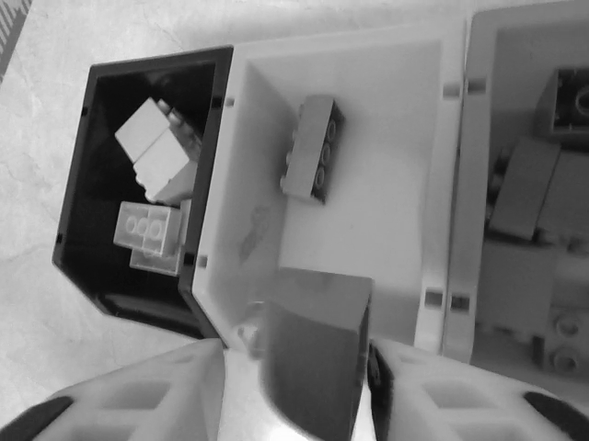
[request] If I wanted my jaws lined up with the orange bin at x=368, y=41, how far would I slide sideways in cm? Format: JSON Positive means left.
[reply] {"left_cm": -3.5}
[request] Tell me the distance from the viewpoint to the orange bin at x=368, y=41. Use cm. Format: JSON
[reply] {"estimate_cm": 17.2}
